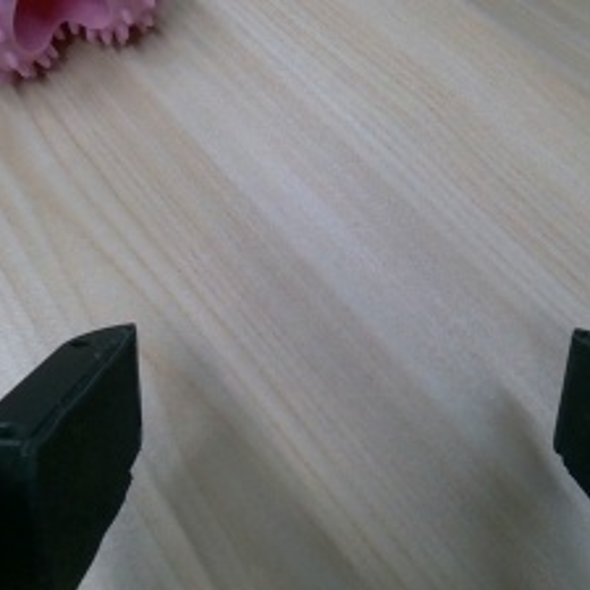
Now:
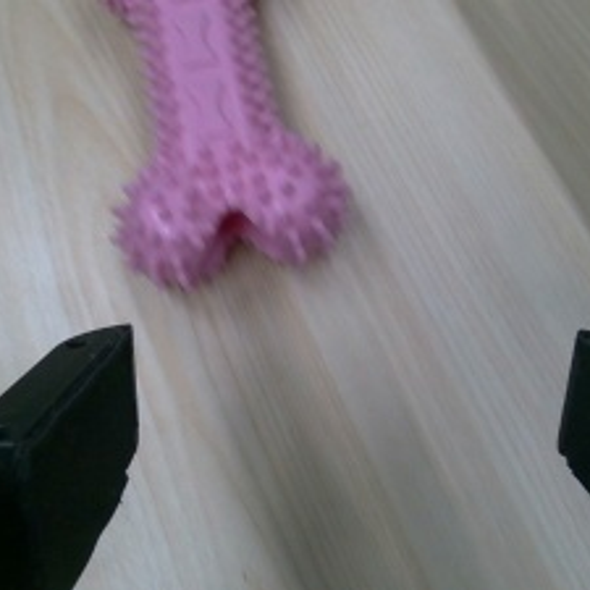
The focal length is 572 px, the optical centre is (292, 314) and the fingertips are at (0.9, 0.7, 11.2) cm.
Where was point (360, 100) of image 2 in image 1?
out of view
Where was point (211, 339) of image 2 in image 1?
[56, 130]
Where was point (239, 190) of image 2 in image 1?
out of view
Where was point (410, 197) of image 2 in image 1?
out of view
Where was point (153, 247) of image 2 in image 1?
out of view
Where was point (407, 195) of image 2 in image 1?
out of view
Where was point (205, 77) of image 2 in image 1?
out of view
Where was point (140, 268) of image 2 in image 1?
out of view
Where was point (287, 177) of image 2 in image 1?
out of view
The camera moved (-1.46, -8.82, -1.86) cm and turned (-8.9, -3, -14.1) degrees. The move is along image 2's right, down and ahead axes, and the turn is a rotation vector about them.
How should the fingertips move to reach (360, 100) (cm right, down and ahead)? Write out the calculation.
Match in image 1: out of view, so can't triangulate
Estimated depth ≈ 17.2 cm
Right of the camera = (x − centre x) × depth ÷ focal length = (360 − 292) × 17.2 ÷ 572 = 2.0 cm
Down from the camera = (y − centre y) × depth ÷ focal length = (100 − 314) × 17.2 ÷ 572 = -6.4 cm
Offset = (right, down, depth) − fingertips = (2.0, -6.4, 17.2) − (0.9, 0.7, 11.2) = (1.1, -7.1, 6.0) cm
Would the fingertips close on that exact spot? no
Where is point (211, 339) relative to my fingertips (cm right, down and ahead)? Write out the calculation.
Match in image 1: (56, 130)
Lens distortion: small
With the camera's turn undone = (56, 130) rotated by (8.9, 3, 14.1) degrees = (140, -22)
Shift in y = -22 − 339 = -361 px
Pixels from centre = -22 − 314 = -336 px
Depth = (focal length × move down − pixels from centre × move ahead) ÷ shift = (572 × (-8.82) − (-336) × (-1.86)) ÷ (-361) = (-5045.04 − 624.96) ÷ (-361) = -5670 ÷ (-361) = 15.7 cm
Right of the camera = (x − centre x) × depth ÷ focal length = (211 − 292) × 15.7 ÷ 572 = -2.2 cm
Down from the camera = (y − centre y) × depth ÷ focal length = (339 − 314) × 15.7 ÷ 572 = 0.7 cm
Offset = (right, down, depth) − fingertips = (-2.2, 0.7, 15.7) − (0.9, 0.7, 11.2) = (-3.1, 0.0, 4.5) cm
Would the fingertips close on that exact spot? no
